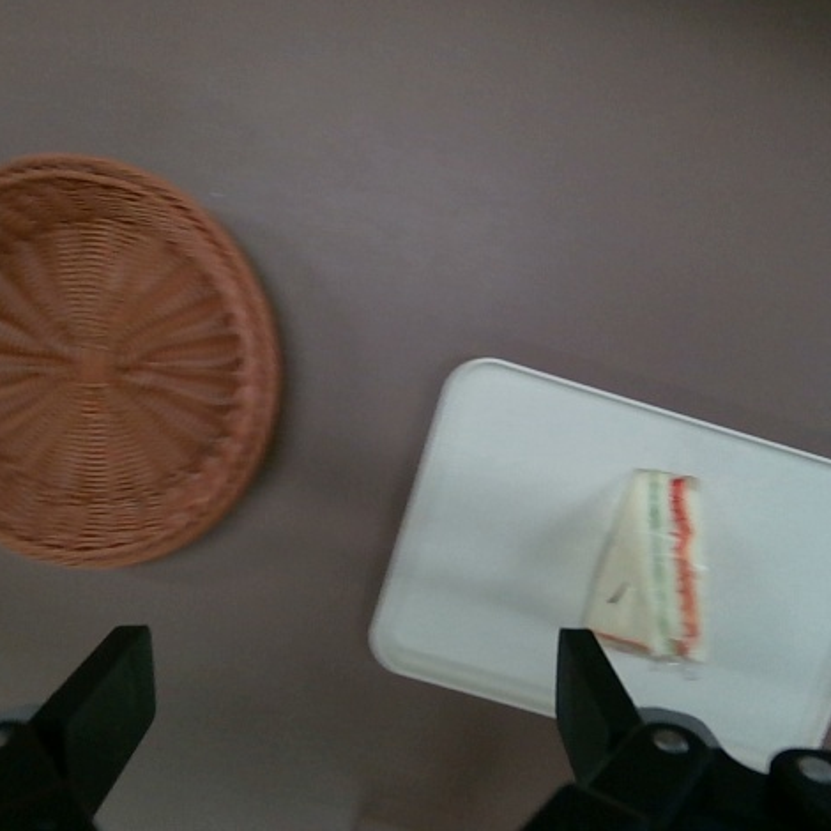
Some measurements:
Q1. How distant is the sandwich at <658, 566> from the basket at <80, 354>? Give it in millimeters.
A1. About 478 mm.

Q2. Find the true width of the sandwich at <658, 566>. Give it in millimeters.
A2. About 81 mm.

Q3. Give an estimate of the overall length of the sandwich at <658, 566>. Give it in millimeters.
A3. About 152 mm.

